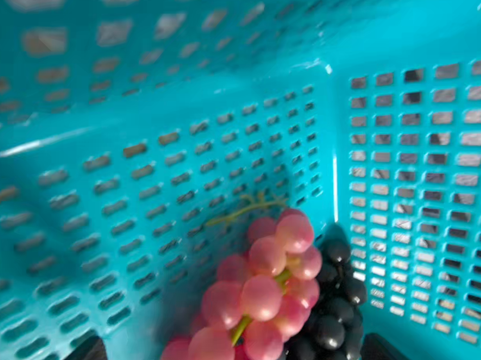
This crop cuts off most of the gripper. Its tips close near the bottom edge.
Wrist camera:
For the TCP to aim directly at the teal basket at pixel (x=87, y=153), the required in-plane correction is 59 millimeters to the left and 54 millimeters up.
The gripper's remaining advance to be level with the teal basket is 42 millimeters.
